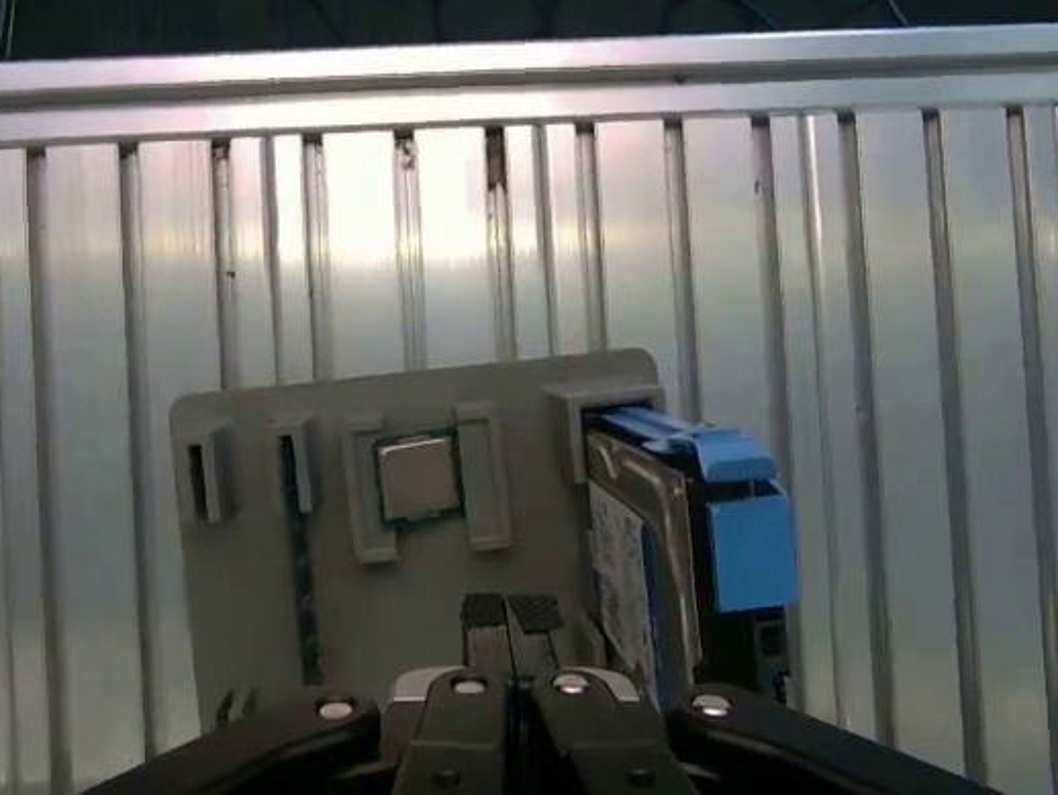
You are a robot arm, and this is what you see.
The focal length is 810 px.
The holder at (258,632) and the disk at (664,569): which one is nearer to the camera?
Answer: the disk
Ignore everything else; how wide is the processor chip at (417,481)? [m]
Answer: approximately 0.030 metres
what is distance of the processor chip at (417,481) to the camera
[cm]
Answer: approximately 33.4 centimetres
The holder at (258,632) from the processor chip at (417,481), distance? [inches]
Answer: approximately 3.7 inches
